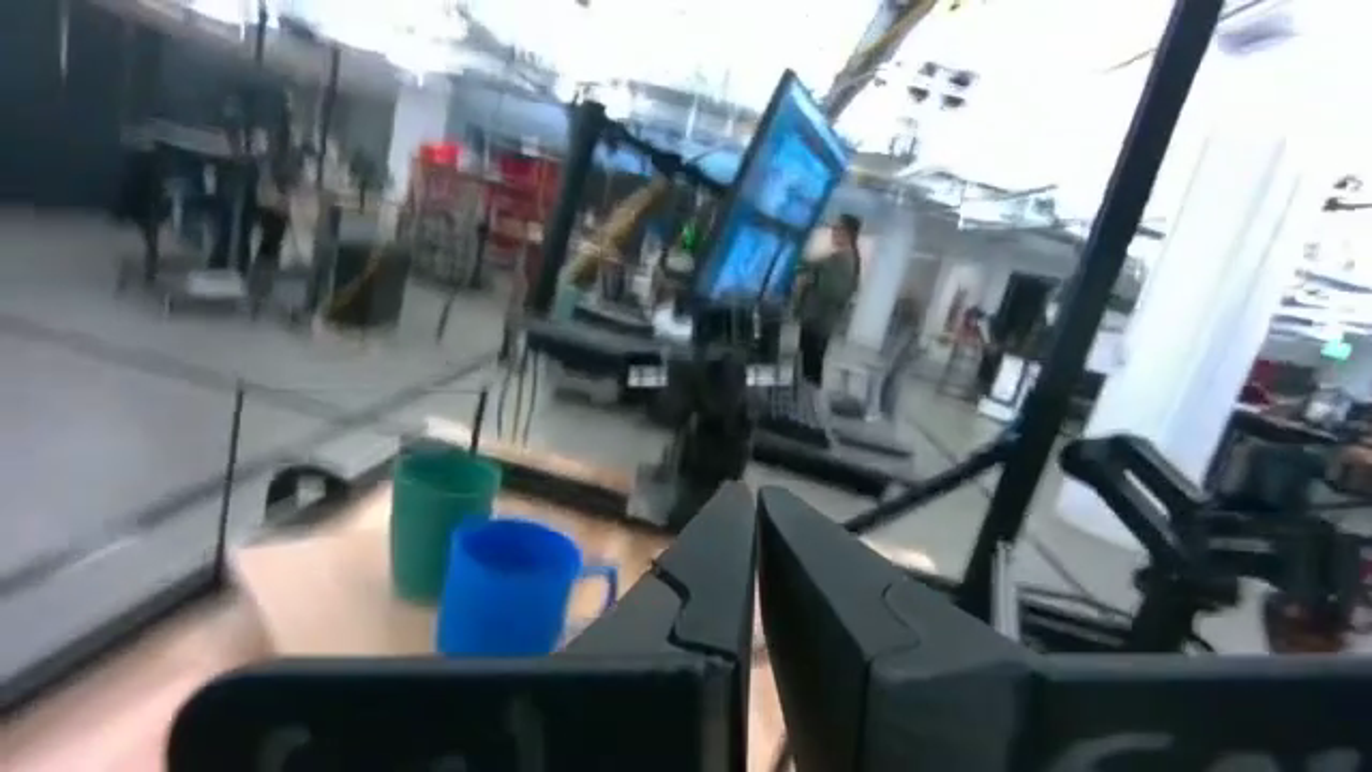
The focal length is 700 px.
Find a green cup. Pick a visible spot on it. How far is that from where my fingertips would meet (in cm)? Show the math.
Where the fingertips would meet: at (756, 515), depth ≈ 11.0 cm
Green cup: at (444, 490), depth ≈ 54.7 cm
Ahead = object depth - fingertip depth = 54.7 - 11.0 = 43.7 cm
Right of the fingertips ≈ -20.5 cm
Down from the fingertips ≈ 5.7 cm
Distance = √(ahead² + right² + down²) = √(43.7² + (-20.5)² + 5.7²) = 48.6 cm
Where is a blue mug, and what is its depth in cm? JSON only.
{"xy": [522, 586], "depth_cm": 44.1}
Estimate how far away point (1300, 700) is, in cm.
3.5
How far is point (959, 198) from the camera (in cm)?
490.8
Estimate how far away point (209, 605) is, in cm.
49.0
